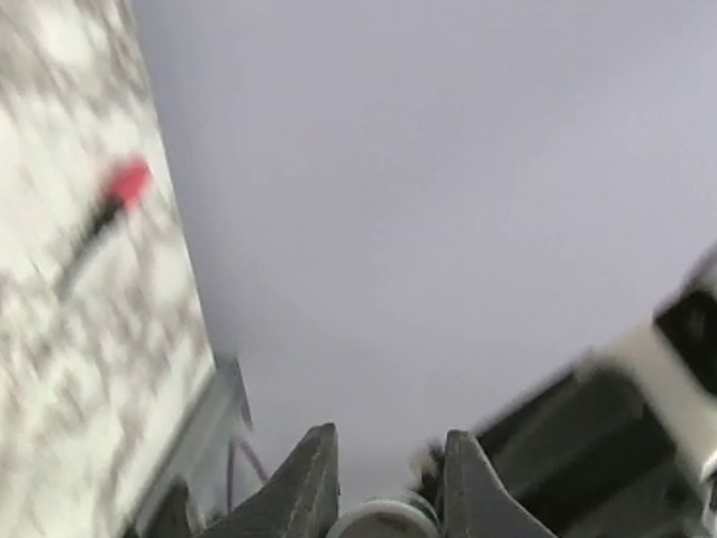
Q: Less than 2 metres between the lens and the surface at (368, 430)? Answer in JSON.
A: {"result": true}
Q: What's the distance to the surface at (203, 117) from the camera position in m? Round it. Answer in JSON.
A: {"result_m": 0.76}
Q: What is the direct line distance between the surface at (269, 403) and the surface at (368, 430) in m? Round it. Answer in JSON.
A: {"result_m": 0.12}
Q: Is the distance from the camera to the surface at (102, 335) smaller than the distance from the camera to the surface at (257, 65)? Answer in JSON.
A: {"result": true}
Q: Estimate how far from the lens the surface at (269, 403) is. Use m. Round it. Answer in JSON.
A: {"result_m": 0.87}
